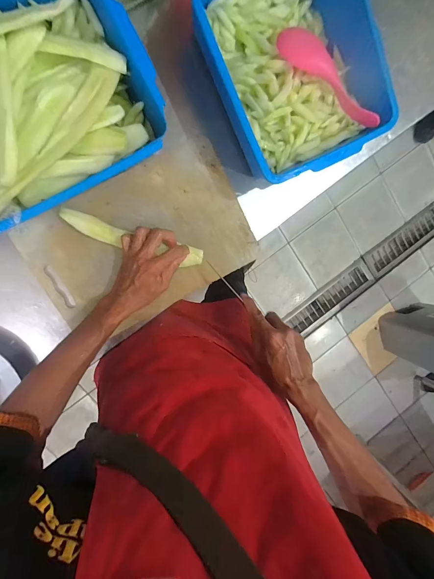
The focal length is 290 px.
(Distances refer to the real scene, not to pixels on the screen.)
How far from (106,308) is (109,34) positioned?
1.216 feet

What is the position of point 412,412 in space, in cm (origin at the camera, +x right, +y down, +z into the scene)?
(111.2, 70.0, 163.7)

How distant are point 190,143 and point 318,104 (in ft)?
0.68

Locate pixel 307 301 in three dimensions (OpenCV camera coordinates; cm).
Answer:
(48.1, 6.4, 153.3)

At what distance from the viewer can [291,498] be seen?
0.21 metres

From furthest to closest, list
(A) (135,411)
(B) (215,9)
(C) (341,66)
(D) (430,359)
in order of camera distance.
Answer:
(D) (430,359) > (C) (341,66) > (B) (215,9) > (A) (135,411)

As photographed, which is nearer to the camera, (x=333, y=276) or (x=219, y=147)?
(x=219, y=147)

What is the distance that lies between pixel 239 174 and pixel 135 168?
0.614ft

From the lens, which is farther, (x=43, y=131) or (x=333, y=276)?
(x=333, y=276)

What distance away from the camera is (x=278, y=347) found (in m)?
0.43

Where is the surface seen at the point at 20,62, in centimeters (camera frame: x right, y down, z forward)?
(-23.2, -26.8, 34.0)

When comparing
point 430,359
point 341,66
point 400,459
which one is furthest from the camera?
point 400,459

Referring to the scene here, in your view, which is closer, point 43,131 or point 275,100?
point 43,131

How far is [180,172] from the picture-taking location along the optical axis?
1.568 feet

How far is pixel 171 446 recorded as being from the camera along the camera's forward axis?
0.27m

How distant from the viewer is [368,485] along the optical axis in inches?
14.50

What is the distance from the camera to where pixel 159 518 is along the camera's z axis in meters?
0.19

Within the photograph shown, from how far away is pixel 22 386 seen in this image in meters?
0.36

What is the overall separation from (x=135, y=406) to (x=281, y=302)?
122.2cm

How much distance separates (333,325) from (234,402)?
1375mm

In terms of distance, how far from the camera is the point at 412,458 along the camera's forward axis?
5.511ft

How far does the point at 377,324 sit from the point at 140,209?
4.983ft

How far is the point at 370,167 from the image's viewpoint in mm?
1426
